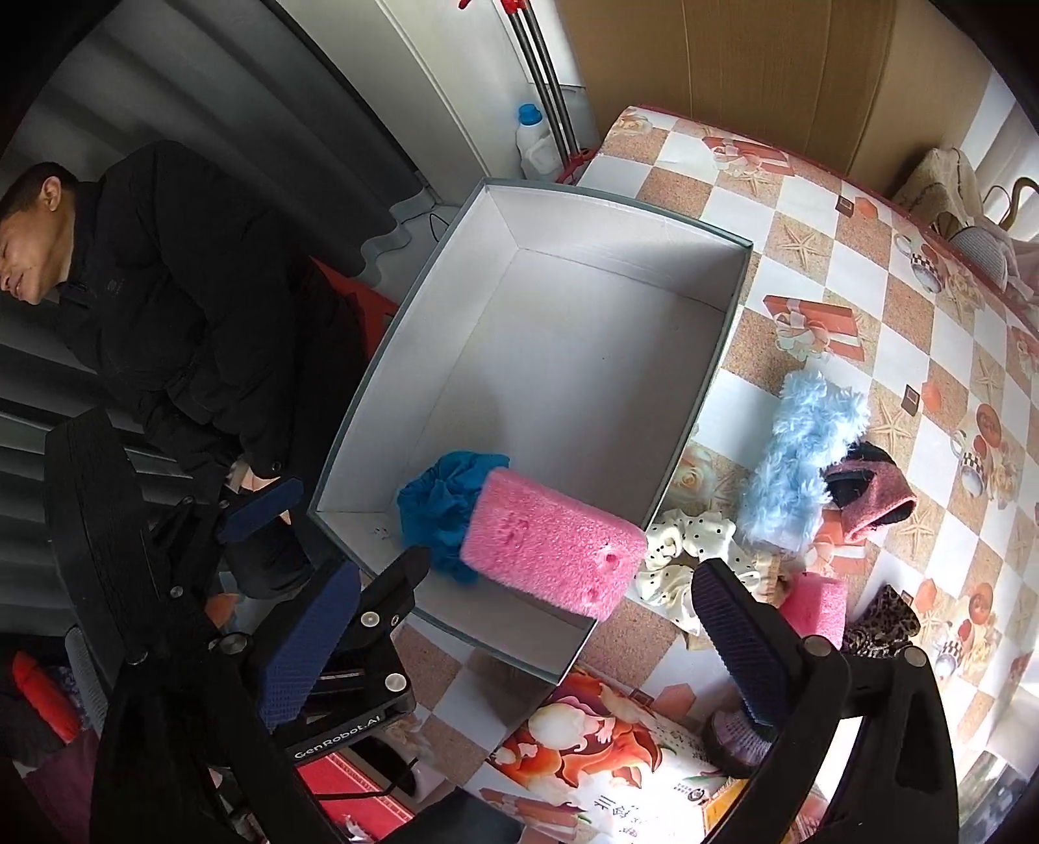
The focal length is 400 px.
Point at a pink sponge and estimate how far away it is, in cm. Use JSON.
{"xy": [536, 540], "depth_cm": 16.8}
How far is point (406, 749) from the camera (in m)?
0.29
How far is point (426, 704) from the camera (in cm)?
29.5
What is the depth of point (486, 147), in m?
0.78
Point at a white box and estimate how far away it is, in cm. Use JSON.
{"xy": [560, 329], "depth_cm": 31.9}
